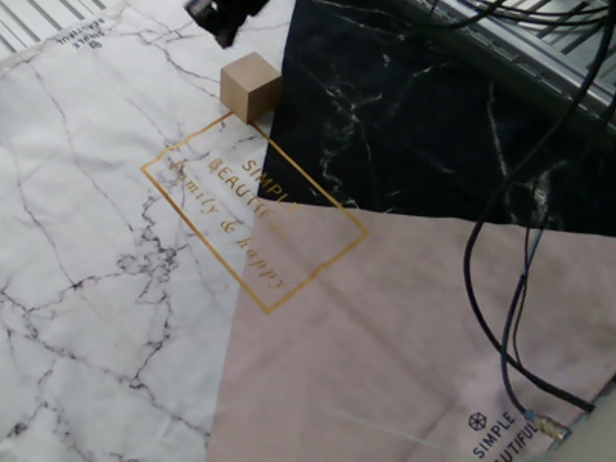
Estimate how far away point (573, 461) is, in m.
0.403
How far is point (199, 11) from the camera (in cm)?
72.7
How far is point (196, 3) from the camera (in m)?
0.730
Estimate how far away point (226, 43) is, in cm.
81.6
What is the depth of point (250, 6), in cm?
76.6
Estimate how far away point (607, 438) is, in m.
0.367
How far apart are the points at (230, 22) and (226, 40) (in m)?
0.038
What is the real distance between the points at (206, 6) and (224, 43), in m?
0.089
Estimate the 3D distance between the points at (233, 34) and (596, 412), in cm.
55.0
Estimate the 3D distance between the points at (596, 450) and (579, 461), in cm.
2.2
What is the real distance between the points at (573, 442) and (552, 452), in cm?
4.2
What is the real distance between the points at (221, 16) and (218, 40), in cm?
3.7
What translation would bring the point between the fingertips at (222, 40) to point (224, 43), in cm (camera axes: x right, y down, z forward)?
0.2, 0.6, -1.3
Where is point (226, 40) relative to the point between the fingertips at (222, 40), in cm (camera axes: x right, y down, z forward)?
0.3, 0.4, -1.9
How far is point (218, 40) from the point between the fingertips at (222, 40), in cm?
2.0
